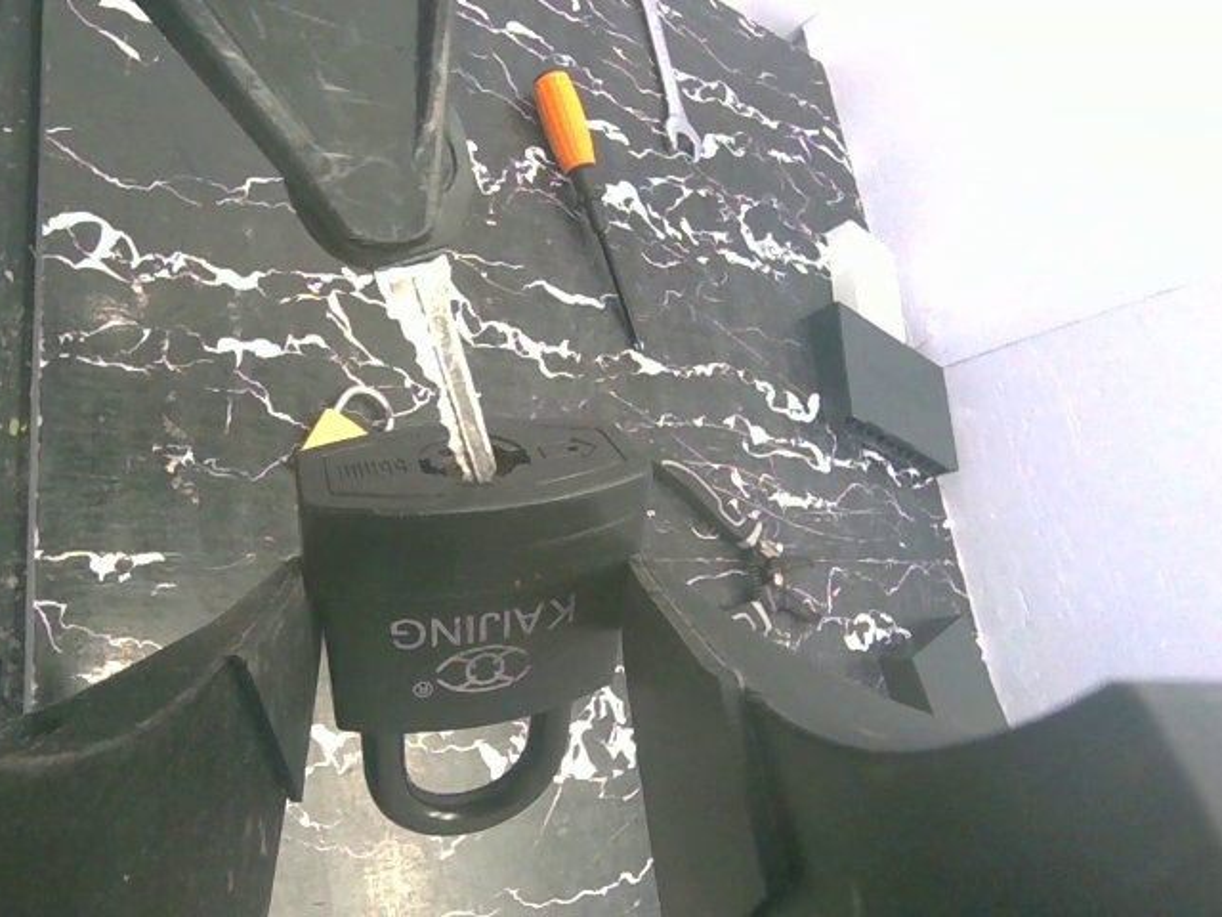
With y pointing up, when moving the mouse from the silver key at pixel (417, 285) to the black padlock, is the vertical offset positive or negative?
negative
Right or left: which direction should I push the silver key at pixel (417, 285) to close its gap with the photo's centre line?
right
